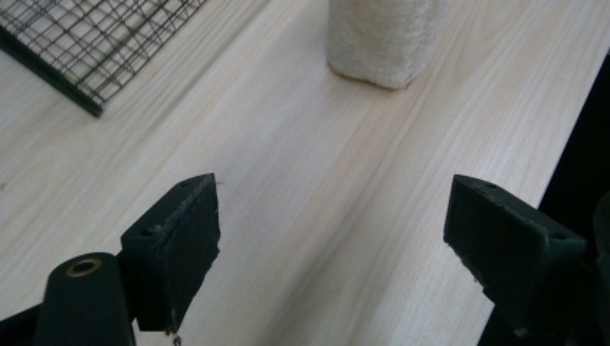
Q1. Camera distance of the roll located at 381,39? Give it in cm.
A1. 15.2 centimetres

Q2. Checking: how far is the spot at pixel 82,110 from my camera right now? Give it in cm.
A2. 19.6 centimetres

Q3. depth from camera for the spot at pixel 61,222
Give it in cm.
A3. 17.4 centimetres

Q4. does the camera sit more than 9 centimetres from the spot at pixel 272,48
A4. yes

